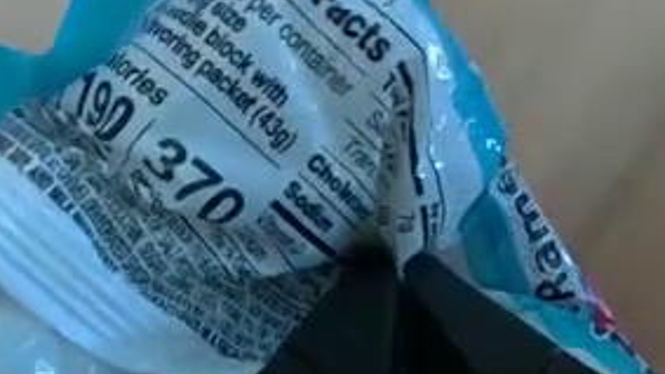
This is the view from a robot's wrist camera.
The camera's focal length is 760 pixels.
What is the distance between the camera and the light-blue packet at (153, 198)?
A. 201 mm
B. 416 mm
C. 97 mm
D. 860 mm

C

Are the camera and the spot at pixel (358, 95) separated by more than 200 mm?
A. No
B. Yes

A

Is it more than 45 mm from the camera to the spot at pixel (10, 132)?
A. Yes
B. No

A

Estimate depth: the spot at pixel (637, 3).
A. 50 mm
B. 25 mm
C. 100 mm
D. 13 mm

C

Depth of the spot at pixel (424, 219) from the viewer?
A. 64 mm
B. 42 mm
C. 99 mm

C

does the spot at pixel (210, 266) exceed 40 mm in distance from the camera
A. No
B. Yes

B

